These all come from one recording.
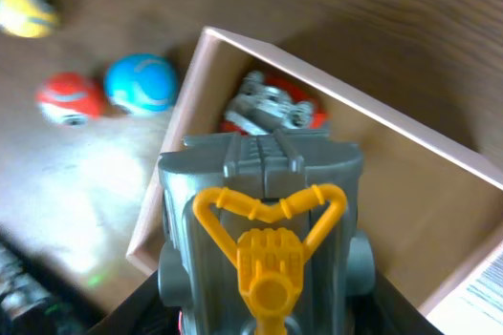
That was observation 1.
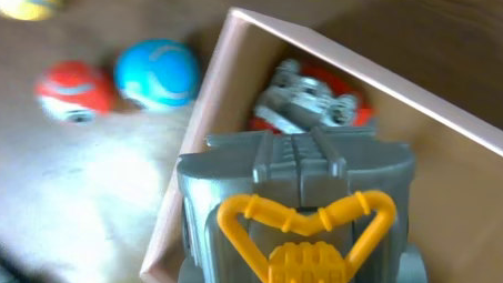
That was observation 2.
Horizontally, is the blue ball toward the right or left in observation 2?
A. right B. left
B
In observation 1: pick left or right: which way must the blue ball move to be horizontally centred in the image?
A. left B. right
B
